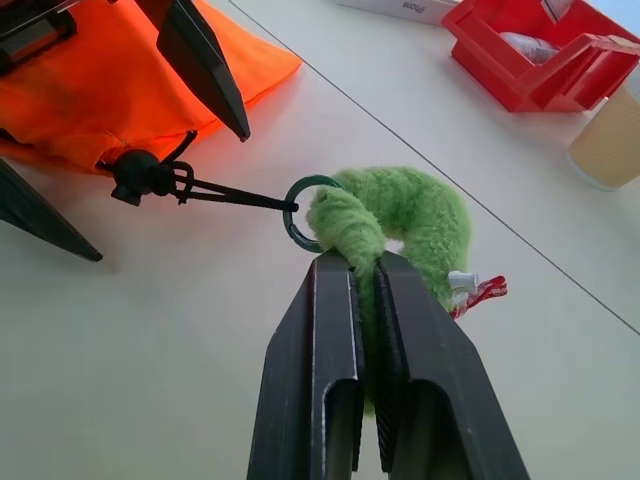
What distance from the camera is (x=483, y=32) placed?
0.380 m

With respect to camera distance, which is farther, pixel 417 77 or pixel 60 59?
pixel 417 77

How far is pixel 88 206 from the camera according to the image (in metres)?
0.167

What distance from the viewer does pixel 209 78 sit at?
0.504 ft

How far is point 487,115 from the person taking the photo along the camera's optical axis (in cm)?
37.0

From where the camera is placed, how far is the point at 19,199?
12.2 cm

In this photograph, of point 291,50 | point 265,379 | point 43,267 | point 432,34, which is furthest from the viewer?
point 432,34

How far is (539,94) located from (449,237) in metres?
0.368

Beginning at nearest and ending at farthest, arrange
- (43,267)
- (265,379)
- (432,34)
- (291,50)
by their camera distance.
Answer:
(265,379), (43,267), (291,50), (432,34)

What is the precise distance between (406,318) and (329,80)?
288 mm

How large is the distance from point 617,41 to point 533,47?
0.079 m

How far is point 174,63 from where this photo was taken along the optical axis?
0.161 meters

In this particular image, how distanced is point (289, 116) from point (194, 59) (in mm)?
119

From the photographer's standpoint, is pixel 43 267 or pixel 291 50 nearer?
pixel 43 267

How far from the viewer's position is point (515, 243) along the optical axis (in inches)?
10.09

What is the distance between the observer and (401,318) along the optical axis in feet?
0.218

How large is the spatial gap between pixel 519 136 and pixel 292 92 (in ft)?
0.727

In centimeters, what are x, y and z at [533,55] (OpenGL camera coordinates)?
(22.8, 19.3, -40.8)

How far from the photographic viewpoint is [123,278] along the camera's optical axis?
0.154 m

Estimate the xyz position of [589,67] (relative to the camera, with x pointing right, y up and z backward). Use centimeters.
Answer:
(26.3, 16.5, -37.4)

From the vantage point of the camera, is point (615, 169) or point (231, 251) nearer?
point (231, 251)

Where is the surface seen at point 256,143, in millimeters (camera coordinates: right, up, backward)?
(-34, 57, -233)

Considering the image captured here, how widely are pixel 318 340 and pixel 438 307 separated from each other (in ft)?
0.073
